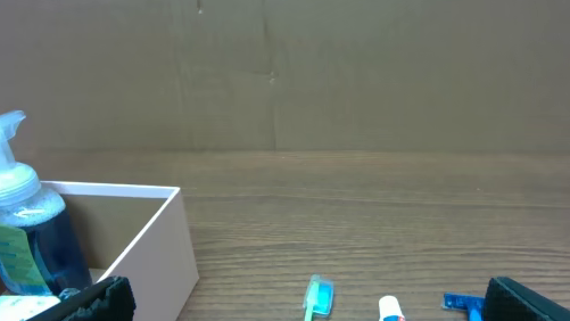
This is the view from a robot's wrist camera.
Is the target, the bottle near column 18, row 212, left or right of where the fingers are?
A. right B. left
B

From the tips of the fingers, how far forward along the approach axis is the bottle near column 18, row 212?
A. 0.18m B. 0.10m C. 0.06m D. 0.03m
A

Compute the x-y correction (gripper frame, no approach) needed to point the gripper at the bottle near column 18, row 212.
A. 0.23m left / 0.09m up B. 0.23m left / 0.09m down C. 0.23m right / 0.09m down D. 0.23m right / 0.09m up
B

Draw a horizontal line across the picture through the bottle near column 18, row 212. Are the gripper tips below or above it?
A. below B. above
A

